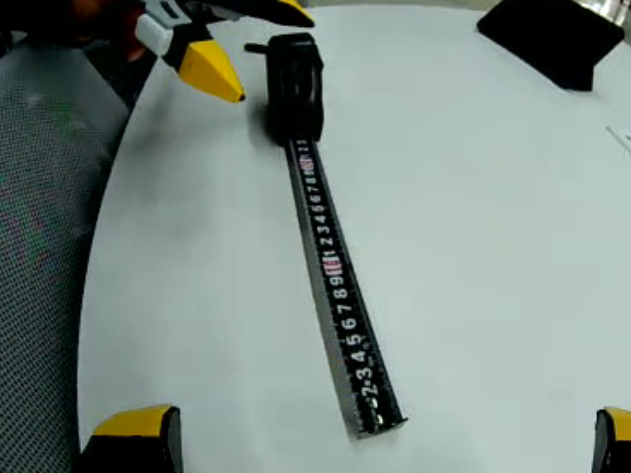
Q1. depth from camera for the spot at (477, 168)
(a) 6.0 inches (b) 3.2 inches (c) 11.0 inches
A1. (c)

Q2. depth from camera for the spot at (112, 374)
(a) 3.8 inches (b) 15.7 inches (c) 7.7 inches (d) 1.8 inches
A2. (c)

Q3. depth from camera for the case @ (294, 81)
(a) 11.3 inches (b) 17.9 inches
A3. (a)

Q4. depth from camera for the spot at (220, 338)
(a) 17.7 inches (b) 38.0 inches (c) 8.2 inches
A4. (c)

Q5. depth from camera for the spot at (408, 158)
(a) 16.9 inches (b) 7.8 inches (c) 24.8 inches (d) 11.5 inches
A5. (d)

